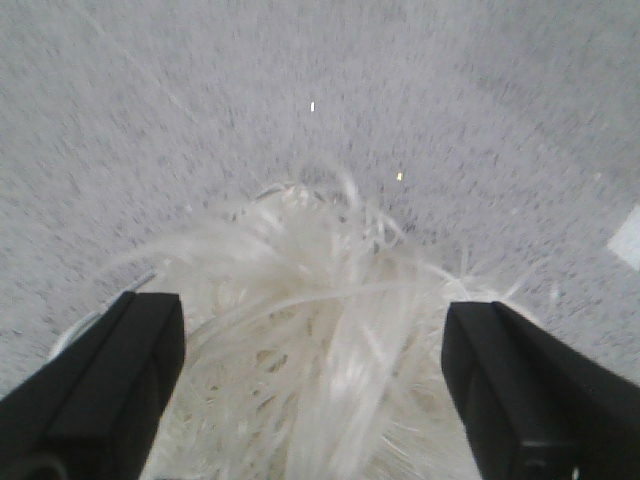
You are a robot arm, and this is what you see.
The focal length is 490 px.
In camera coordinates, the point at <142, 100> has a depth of 0.314m.
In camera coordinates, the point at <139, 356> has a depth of 0.085m.
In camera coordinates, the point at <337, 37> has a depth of 0.353m.
